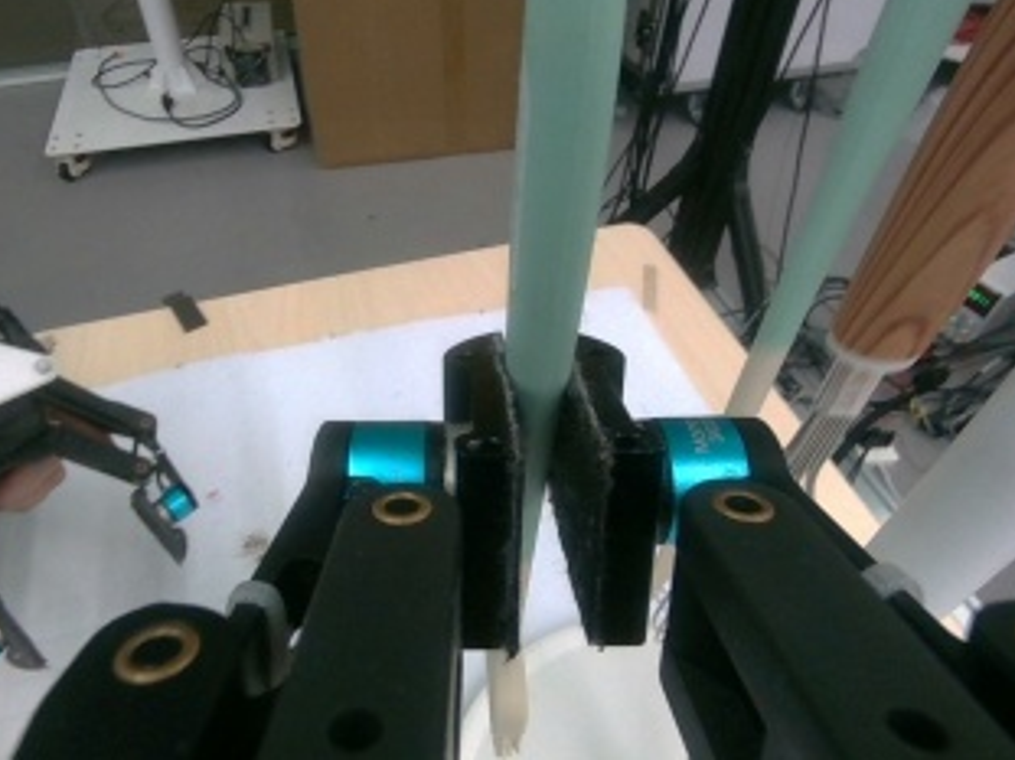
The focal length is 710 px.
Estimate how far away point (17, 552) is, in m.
0.451
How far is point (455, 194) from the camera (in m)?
1.838
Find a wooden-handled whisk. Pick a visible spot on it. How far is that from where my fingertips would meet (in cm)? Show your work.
Where the fingertips would meet: at (510, 407), depth ≈ 11.2 cm
Wooden-handled whisk: at (977, 158), depth ≈ 11.6 cm
Forward = object depth − fingertip depth = 11.6 − 11.2 = 0.4 cm
Right of the fingertips ≈ 7.8 cm
Down from the fingertips ≈ -4.1 cm
Distance = √(forward² + right² + down²) = √(0.4² + 7.8² + (-4.1)²) = 8.8 cm
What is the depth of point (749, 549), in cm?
6.2
